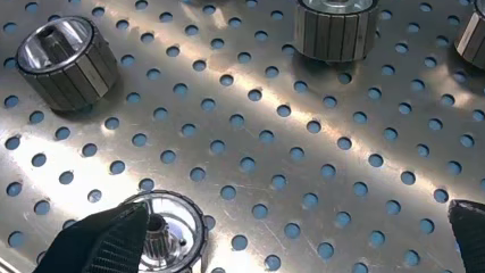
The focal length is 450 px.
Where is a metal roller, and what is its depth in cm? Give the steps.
Position in the image: (66, 60)
Edge pixels: (41, 27), (96, 101)
Apparent size = √((96 − 41)² + (101 − 27)²) = 92 px
Actual size ≈ 3.7 cm
Distance = focal length × actual size ÷ apparent size = 450 × 3.7 ÷ 92 = 18.1 cm
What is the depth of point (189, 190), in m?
0.192
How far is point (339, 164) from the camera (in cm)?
19.8
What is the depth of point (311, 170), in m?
0.196
